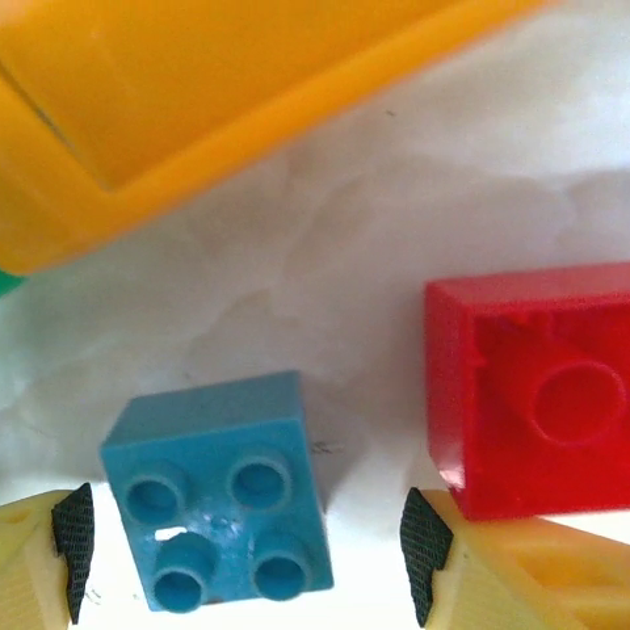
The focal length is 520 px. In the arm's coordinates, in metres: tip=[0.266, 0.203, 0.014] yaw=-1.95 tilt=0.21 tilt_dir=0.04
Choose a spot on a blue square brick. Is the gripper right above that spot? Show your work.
Blue square brick: pixel (217, 505)
Going straight down, the gripper lands at: (246, 515)
Gap right in the picture ≈ -0.004 m
Gap up in the picture ≈ 0.009 m
Picture right, in the arm's axes = (cos(yaw), sin(yaw)) = (cos(-1.95), sin(-1.95)) = (-0.370, -0.929)
Picture up, in the arm's axes = (-sin(yaw), cos(yaw)) = (0.929, -0.370)
Move = gap right · picture right + gap up · picture up = -0.004 · (-0.370, -0.929) + 0.009 · (0.929, -0.370) = (0.010, 0.000) m
New position = tip + move = (0.266, 0.203) + (0.010, 0.000) = (0.276, 0.203) m
Distance to move = √(0.010² + 0.000²) = 0.010 m
Lined up (within 0.02 m)? 0.010 < 0.02, so yes
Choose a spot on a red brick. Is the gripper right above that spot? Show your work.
Red brick: pixel (544, 394)
Going straight down, the gripper lands at: (246, 515)
Gap right in the picture ≈ 0.043 m
Gap up in the picture ≈ 0.029 m
Picture right, in the arm's axes = (cos(yaw), sin(yaw)) = (cos(-1.95), sin(-1.95)) = (-0.370, -0.929)
Picture up, in the arm's axes = (-sin(yaw), cos(yaw)) = (0.929, -0.370)
Move = gap right · picture right + gap up · picture up = 0.043 · (-0.370, -0.929) + 0.029 · (0.929, -0.370) = (0.011, -0.051) m
New position = tip + move = (0.266, 0.203) + (0.011, -0.051) = (0.277, 0.152) m
Distance to move = √(0.011² + (-0.051)²) = 0.052 m
Lined up (within 0.02 m)? 0.052 ≥ 0.02, so no
